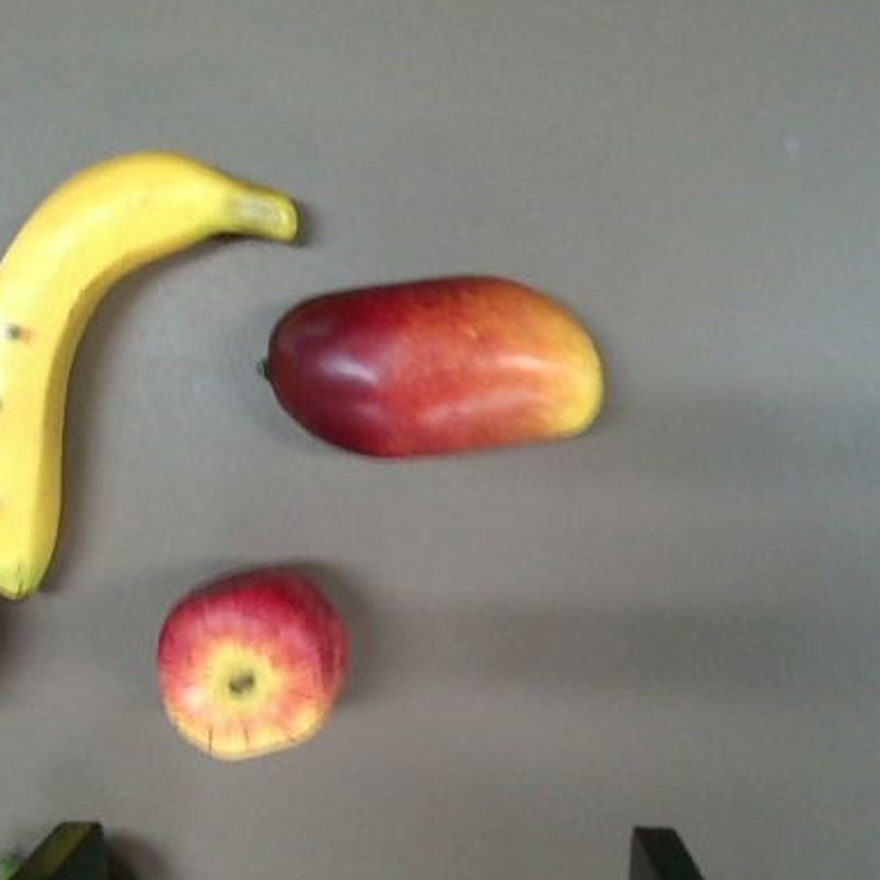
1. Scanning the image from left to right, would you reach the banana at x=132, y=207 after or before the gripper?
before
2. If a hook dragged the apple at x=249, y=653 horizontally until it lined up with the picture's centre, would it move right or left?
right
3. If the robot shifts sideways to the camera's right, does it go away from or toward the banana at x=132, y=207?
away from
